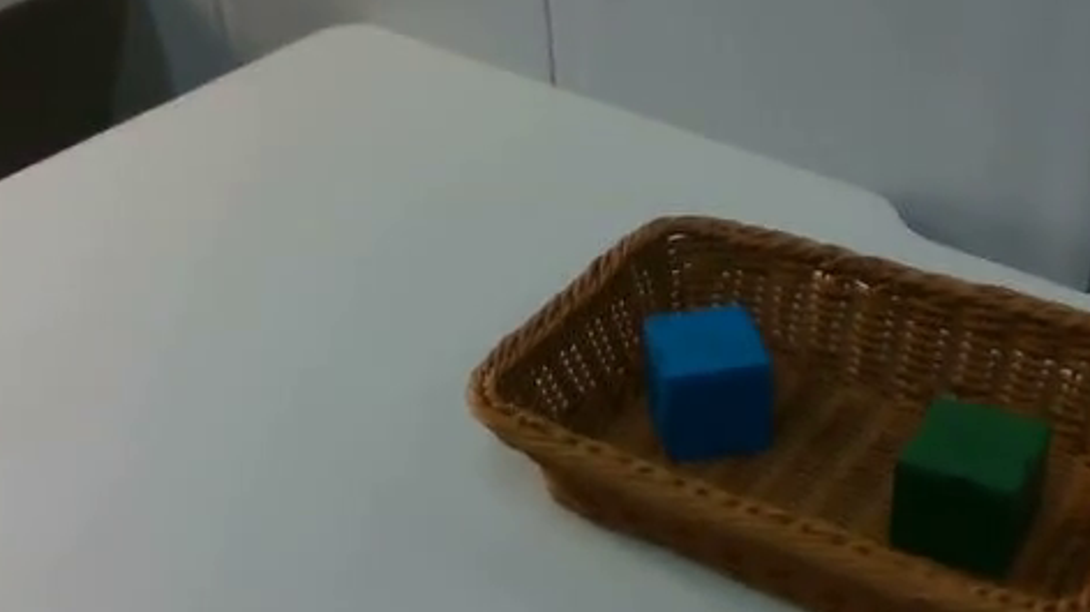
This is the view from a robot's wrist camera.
Taking the top-left corner as the origin, which would have the maximum y pixel coordinate, the blue cube at (707, 359) or the green cube at (968, 474)? the green cube
If the picture were mirrored horizontally, on which side of the blue cube at (707, 359) would the green cube at (968, 474) show up, left or right? left
If the arm picks up objects in order from the right of the image to the left, which does it grab first, the green cube at (968, 474) or the blue cube at (707, 359)? the green cube
